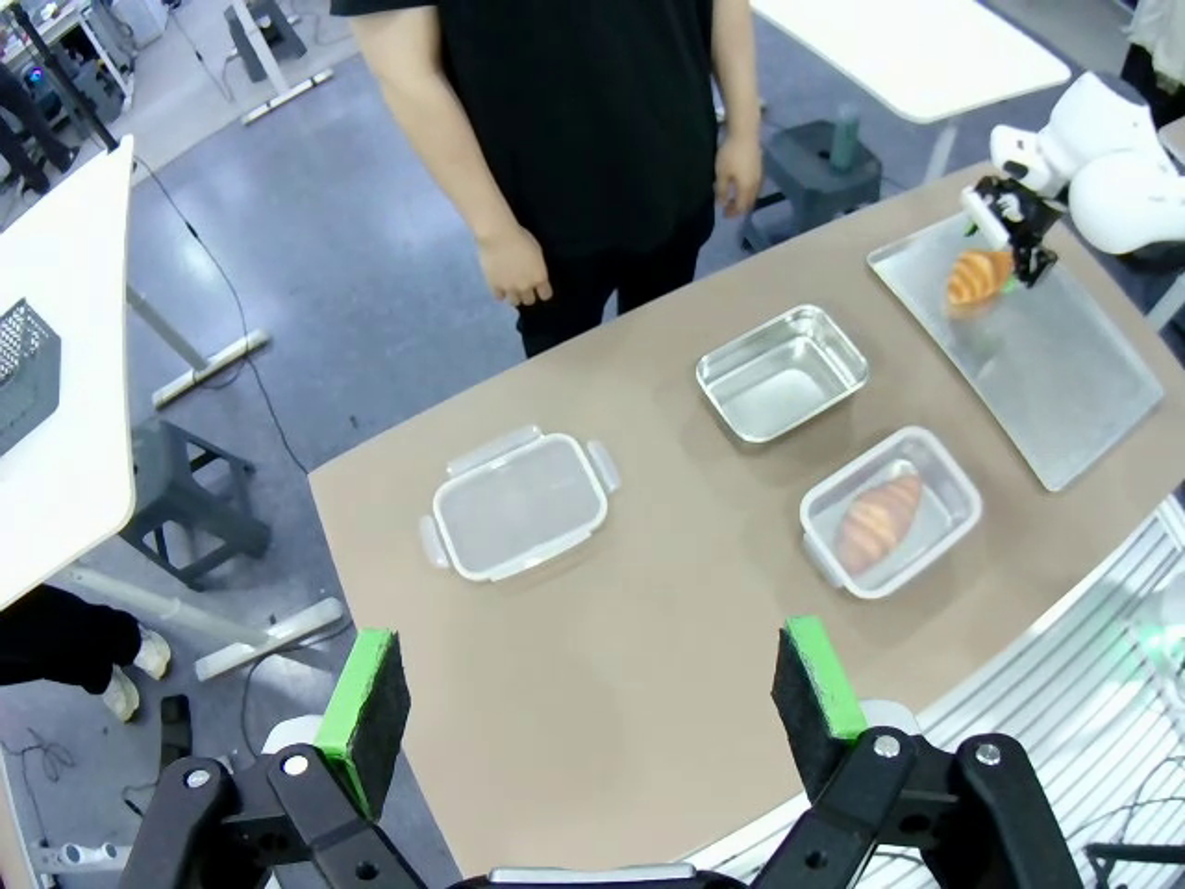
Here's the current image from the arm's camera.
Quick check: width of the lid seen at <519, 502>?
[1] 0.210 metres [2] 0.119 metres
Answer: 1
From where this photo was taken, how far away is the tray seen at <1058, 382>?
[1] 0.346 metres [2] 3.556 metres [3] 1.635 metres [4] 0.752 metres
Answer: 4
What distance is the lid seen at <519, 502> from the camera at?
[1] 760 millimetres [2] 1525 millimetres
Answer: 1
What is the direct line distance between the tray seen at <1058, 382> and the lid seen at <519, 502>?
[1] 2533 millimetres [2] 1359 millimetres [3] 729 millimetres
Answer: 3
